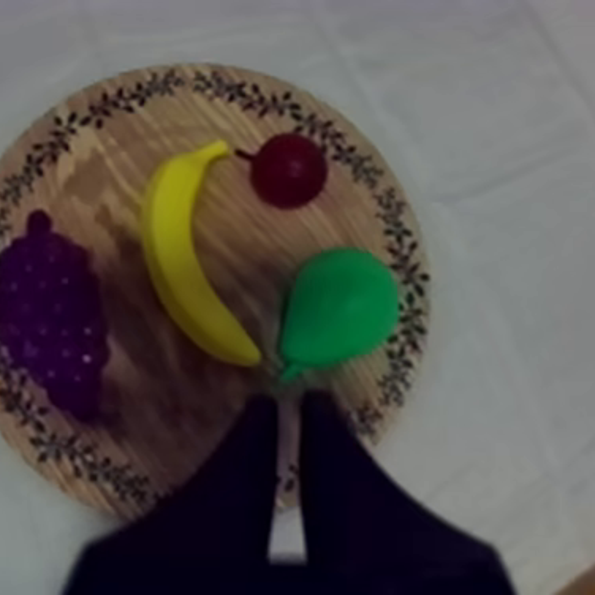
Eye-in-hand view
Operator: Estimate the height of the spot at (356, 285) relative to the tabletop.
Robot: Approximately 57 mm.
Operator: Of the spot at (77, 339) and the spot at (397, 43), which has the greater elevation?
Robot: The spot at (77, 339).
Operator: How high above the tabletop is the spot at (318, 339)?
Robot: Approximately 42 mm.
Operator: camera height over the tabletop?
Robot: Approximately 380 mm.
